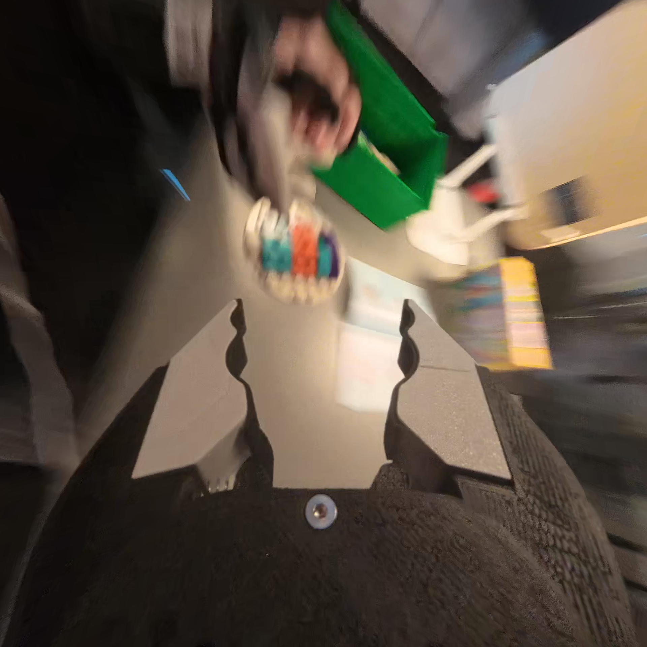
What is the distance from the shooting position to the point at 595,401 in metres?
2.614

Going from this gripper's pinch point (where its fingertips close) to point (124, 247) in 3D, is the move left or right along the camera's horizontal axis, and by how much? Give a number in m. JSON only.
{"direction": "left", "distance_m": 0.189}

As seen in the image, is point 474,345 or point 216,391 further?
point 474,345

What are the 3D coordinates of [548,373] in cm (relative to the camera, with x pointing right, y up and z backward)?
(191.4, -42.3, -231.3)

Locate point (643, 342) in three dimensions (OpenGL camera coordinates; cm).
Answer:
(391.0, -23.7, -332.0)

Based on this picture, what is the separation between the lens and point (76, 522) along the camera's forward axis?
5.2 centimetres

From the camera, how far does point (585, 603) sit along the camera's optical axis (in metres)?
0.043

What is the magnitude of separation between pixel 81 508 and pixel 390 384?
0.445m

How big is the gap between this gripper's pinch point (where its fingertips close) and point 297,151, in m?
0.089

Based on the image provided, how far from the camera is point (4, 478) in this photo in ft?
0.680

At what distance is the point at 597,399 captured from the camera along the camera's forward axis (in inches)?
103.21

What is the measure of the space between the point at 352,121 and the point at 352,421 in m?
0.361

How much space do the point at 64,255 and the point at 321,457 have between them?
339 mm

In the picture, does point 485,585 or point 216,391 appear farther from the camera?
point 216,391

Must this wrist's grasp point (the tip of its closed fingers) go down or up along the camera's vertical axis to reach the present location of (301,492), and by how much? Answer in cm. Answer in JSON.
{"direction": "down", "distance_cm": 4.7}

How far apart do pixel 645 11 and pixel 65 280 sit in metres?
0.819

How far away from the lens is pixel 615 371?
2589 mm

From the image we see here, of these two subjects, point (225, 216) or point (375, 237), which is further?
point (375, 237)

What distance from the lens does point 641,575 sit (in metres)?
1.394

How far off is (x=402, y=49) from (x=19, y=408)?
3148 mm

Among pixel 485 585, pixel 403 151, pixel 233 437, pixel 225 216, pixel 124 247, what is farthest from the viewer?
pixel 403 151

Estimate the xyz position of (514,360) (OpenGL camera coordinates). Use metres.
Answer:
(0.306, -0.059, -0.436)

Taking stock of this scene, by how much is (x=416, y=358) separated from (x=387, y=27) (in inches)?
121.09

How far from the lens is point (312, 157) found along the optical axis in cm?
17.1

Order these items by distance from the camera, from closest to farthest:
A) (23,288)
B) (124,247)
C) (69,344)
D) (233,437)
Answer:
(233,437), (23,288), (69,344), (124,247)

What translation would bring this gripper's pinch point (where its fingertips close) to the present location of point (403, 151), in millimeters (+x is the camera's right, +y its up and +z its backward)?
(167, 343, -411)

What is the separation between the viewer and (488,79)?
2.042 meters
